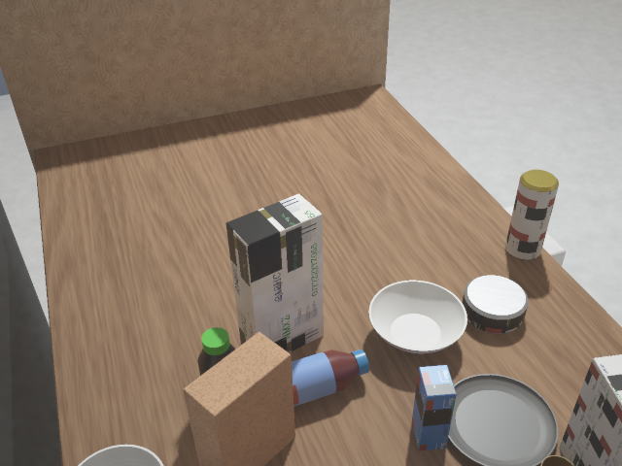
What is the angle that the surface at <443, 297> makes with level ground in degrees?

58

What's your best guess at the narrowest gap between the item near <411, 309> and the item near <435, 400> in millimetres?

69

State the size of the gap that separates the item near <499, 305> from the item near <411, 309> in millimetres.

17

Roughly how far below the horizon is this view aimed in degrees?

39

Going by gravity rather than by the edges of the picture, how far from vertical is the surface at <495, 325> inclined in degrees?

0

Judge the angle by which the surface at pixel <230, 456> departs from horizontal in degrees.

90

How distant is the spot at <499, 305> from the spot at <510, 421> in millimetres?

163

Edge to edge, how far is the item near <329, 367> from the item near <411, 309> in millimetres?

31

